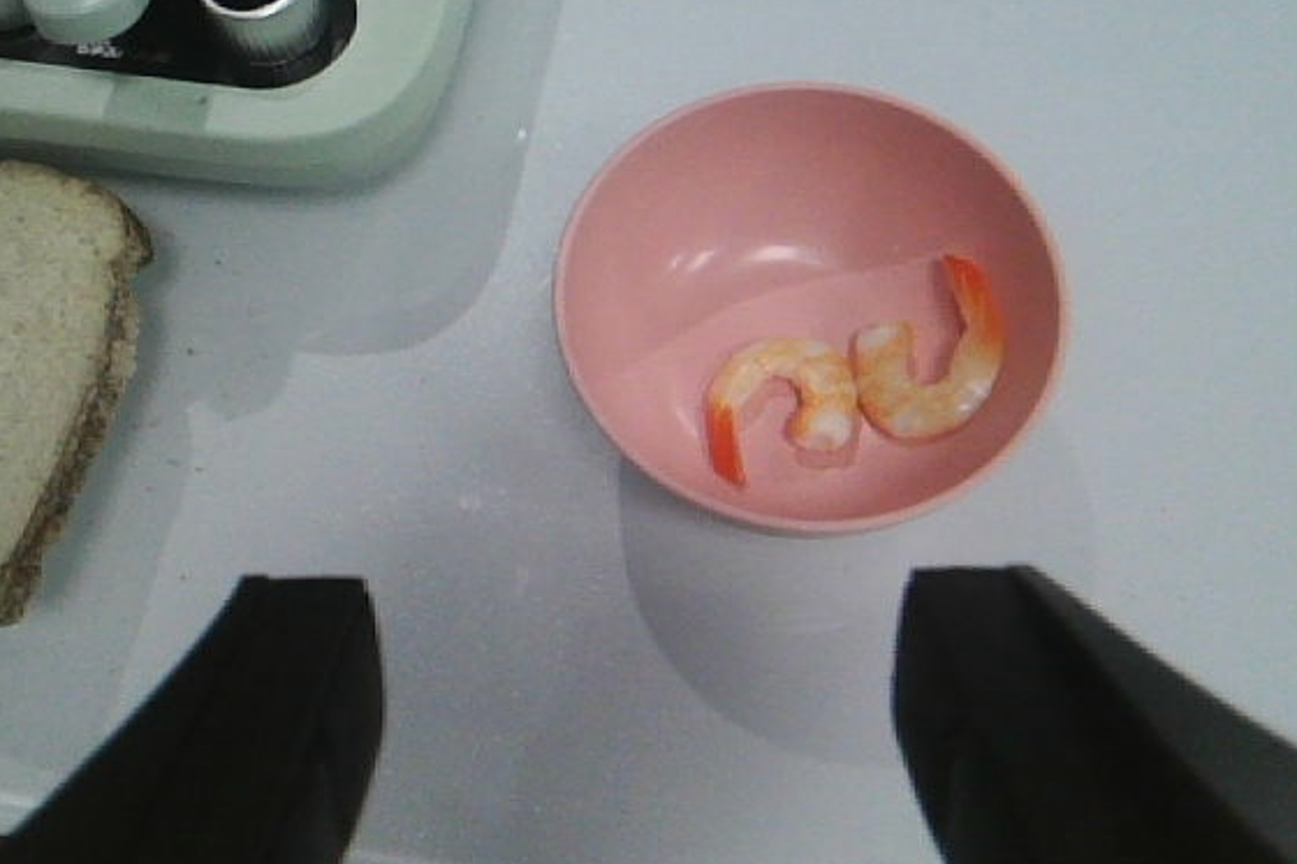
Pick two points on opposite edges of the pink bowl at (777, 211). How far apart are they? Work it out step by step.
Physical size ≈ 13.4 cm
Opposite edges: (557, 308), (1064, 308)
Size in pixels = 1064 − 557 = 507 px
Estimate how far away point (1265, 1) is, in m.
0.41
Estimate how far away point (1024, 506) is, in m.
0.34
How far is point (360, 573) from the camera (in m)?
0.34
